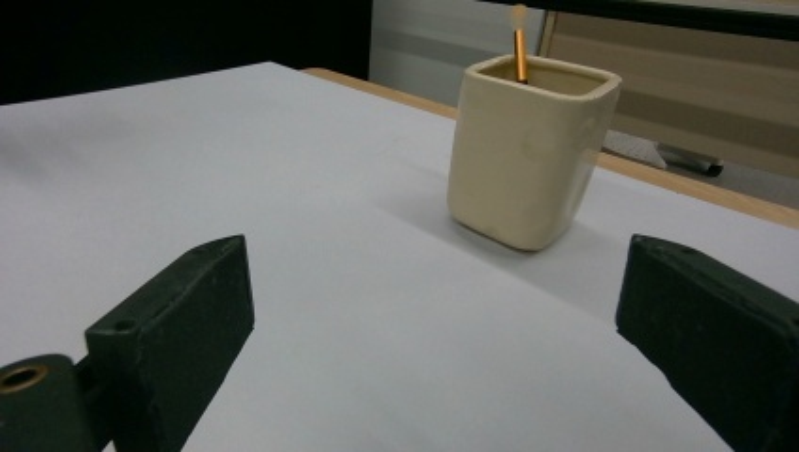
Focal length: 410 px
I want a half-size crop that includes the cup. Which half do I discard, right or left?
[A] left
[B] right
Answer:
A
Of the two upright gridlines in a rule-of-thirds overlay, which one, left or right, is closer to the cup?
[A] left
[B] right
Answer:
B
